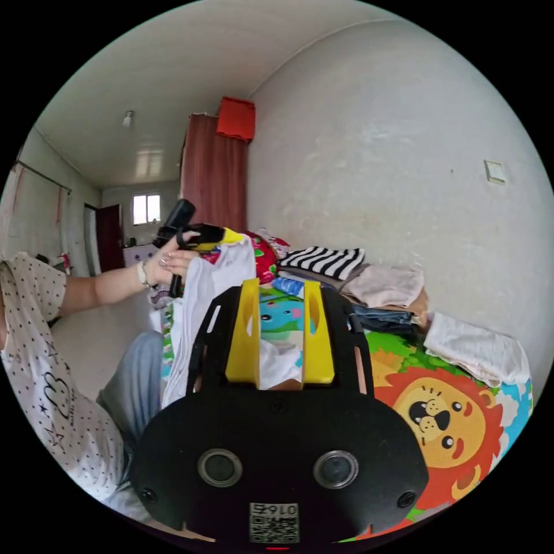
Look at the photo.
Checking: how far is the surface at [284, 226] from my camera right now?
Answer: about 1.59 meters
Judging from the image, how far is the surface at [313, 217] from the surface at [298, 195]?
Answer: about 0.28 meters
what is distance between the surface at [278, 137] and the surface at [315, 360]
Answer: about 2.06 meters
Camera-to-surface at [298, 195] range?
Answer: about 1.37 meters
